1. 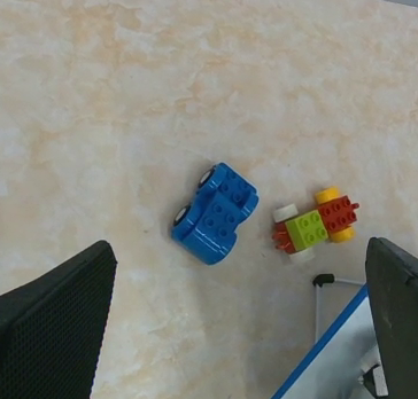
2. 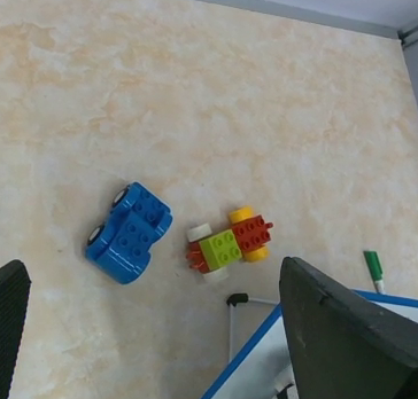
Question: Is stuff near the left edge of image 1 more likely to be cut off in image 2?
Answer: yes

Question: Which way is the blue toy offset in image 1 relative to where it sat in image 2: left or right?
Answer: right

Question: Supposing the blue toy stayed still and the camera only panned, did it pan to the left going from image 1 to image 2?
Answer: no

